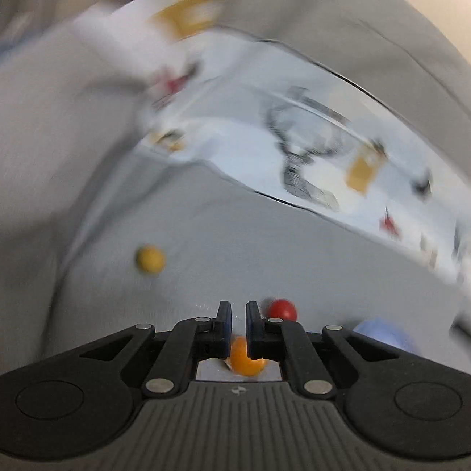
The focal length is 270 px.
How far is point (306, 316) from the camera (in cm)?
32.3
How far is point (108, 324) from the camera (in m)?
0.219
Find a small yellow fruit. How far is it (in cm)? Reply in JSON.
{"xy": [150, 258], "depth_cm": 25.4}
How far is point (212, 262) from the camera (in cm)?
30.8
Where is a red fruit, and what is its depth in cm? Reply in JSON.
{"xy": [283, 309], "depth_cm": 28.6}
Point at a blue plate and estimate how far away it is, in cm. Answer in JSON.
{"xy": [382, 332], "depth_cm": 33.6}
